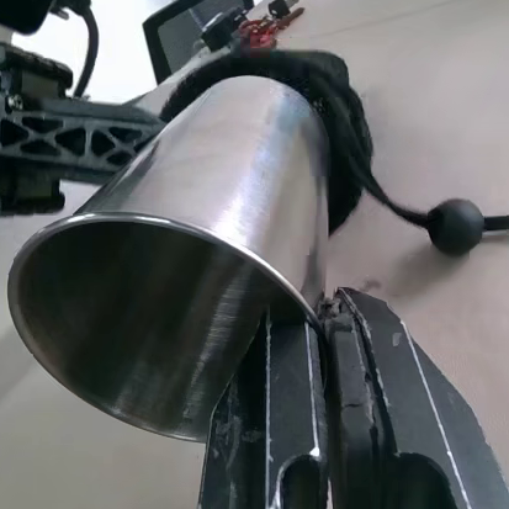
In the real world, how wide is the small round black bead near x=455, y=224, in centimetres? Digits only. 1.6
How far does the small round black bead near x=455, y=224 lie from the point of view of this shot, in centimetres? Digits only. 14.2
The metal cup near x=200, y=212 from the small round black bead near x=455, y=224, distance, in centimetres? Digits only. 9.4
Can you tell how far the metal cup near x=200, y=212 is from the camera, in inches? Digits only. 2.9
